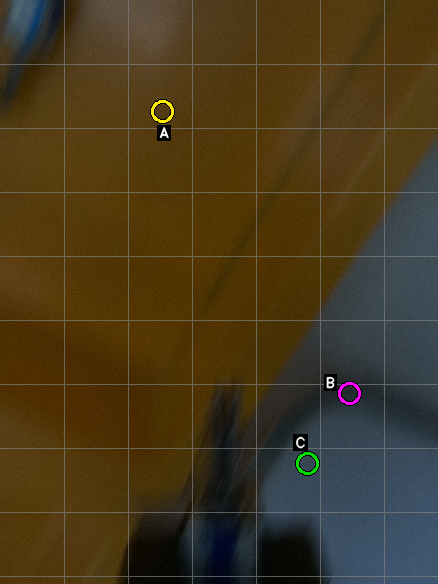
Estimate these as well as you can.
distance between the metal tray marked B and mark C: 6.1 cm
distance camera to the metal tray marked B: 21.2 cm
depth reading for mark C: 25.2 cm
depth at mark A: 20.0 cm
